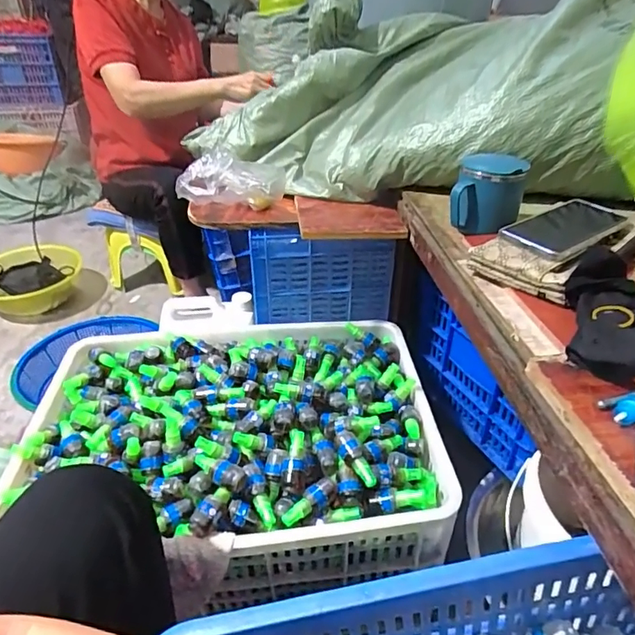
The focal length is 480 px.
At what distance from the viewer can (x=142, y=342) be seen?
867mm

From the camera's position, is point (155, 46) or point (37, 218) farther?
point (37, 218)

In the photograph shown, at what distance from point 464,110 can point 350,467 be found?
566 millimetres

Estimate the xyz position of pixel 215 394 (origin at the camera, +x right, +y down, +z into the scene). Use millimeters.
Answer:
(-157, 118, 739)

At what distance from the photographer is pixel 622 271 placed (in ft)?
1.511

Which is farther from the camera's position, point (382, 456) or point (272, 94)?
point (272, 94)

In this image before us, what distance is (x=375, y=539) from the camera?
607 millimetres

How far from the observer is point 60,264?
1.538 m

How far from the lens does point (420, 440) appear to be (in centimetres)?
70.0

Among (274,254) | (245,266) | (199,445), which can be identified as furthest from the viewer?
(245,266)

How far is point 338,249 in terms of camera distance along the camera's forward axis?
2.832ft

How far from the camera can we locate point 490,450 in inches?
35.30

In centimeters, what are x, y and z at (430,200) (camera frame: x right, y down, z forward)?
(18.9, -19.6, 80.6)

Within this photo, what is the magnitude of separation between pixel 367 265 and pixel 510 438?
1.295ft

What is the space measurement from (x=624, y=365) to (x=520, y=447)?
46.2 cm

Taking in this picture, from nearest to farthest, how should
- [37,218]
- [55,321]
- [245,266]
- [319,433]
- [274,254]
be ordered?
[319,433], [274,254], [245,266], [55,321], [37,218]

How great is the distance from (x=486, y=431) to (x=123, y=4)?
1.280m

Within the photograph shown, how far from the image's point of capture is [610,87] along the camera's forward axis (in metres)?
0.638

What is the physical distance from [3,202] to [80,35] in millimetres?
1185

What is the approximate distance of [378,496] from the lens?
0.618m

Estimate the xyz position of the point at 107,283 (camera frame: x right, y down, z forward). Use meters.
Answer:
(-0.718, -0.115, 1.643)

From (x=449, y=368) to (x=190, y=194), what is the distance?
1.901 ft

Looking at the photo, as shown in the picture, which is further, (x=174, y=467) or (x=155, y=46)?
(x=155, y=46)
